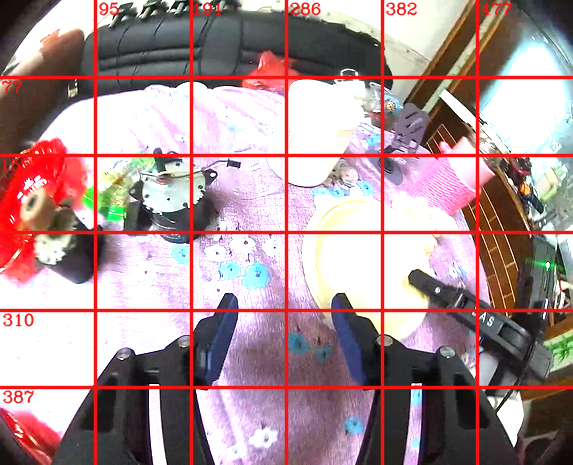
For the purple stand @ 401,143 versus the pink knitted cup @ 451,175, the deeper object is the purple stand.
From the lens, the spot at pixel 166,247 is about 0.188 meters away.
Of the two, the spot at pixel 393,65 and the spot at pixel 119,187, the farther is the spot at pixel 393,65.
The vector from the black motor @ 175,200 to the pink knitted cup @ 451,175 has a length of 0.317 meters.
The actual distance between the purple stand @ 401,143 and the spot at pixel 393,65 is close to 1.350 meters.
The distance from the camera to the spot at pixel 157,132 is 0.239 meters.
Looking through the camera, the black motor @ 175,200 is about 0.157 meters away.
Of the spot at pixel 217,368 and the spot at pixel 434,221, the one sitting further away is the spot at pixel 434,221.
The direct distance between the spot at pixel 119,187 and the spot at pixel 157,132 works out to 0.115 meters.
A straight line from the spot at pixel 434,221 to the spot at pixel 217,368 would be 0.303 meters long.
